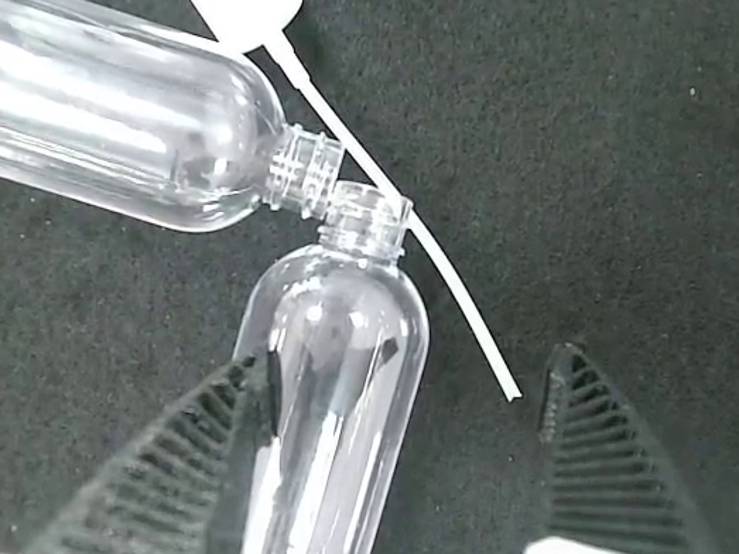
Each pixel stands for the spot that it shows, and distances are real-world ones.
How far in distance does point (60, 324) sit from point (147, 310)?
23 millimetres

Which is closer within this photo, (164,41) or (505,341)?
(164,41)

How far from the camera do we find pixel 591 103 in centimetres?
17.8

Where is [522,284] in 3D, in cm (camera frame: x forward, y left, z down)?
(17.5, -4.1, 0.2)

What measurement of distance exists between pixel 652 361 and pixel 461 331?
5.2 cm

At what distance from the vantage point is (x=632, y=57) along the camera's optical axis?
17.9 cm

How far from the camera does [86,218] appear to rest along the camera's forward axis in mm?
166

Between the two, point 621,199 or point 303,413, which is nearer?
point 303,413

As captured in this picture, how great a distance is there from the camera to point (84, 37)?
13.2cm

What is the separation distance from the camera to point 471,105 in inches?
6.92

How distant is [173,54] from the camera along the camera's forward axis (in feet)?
0.45

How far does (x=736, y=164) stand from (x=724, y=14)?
0.136ft

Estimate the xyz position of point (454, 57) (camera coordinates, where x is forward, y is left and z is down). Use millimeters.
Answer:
(176, -23, -60)

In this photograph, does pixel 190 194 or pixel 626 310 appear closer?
pixel 190 194

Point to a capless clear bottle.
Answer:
(324,420)

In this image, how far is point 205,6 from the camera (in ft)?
0.52

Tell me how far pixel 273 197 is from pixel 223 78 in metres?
0.03

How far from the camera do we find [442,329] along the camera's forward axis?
6.82 inches
